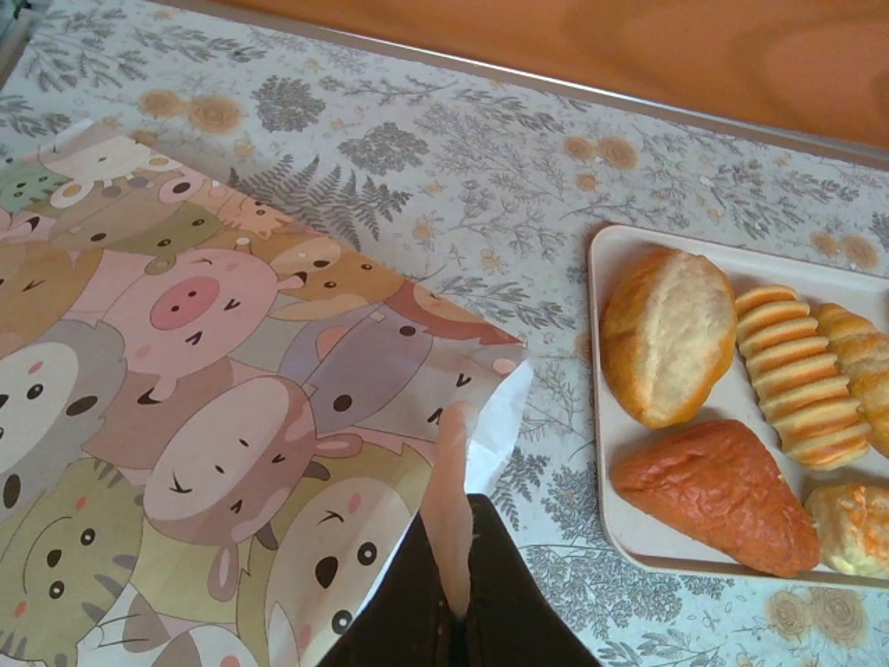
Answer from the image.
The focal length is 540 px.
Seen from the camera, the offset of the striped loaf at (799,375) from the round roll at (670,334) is 11 centimeters to the right, 3 centimeters down and 3 centimeters forward.
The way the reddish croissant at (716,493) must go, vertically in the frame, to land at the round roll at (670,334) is up.
